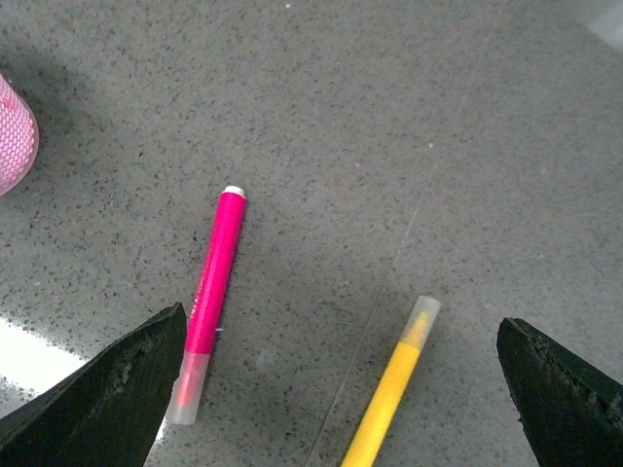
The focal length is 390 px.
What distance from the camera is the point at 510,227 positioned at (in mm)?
296

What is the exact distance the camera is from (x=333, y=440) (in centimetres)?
21.6

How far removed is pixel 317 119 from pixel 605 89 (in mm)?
319

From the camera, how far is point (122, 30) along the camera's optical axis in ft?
0.78

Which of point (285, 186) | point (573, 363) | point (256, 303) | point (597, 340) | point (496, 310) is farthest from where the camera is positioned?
point (597, 340)

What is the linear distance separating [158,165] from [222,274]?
75 millimetres

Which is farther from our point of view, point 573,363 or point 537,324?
point 537,324

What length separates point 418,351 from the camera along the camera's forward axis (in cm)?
23.2

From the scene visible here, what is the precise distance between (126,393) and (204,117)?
0.20 m

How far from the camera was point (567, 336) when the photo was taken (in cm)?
28.6

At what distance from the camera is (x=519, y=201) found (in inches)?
12.04

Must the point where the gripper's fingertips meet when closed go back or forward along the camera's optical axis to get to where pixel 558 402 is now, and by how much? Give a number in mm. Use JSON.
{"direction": "back", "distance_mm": 21}

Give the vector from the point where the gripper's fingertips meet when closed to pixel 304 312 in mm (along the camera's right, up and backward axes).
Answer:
(-12, -22, -128)

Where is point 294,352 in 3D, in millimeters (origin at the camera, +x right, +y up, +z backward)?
(-10, -65, -221)

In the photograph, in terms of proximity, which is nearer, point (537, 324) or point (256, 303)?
point (256, 303)

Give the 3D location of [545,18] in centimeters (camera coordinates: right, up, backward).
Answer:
(23.2, 21.7, -38.0)

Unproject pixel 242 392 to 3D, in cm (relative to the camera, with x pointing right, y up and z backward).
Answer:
(-3.7, -8.3, -20.7)

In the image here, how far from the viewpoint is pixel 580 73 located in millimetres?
376

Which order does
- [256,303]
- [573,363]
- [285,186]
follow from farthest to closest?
[285,186] > [256,303] > [573,363]

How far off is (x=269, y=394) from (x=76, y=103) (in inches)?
7.68

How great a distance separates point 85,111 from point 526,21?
15.43 inches

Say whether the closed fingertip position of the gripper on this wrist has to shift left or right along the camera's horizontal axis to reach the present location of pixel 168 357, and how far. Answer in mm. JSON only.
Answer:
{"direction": "left", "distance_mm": 41}

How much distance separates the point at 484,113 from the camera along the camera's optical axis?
0.32m

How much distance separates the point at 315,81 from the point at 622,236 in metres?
0.30

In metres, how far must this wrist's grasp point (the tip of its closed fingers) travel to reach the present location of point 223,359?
0.13

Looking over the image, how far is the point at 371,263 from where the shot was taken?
0.25 meters

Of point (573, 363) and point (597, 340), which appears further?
point (597, 340)
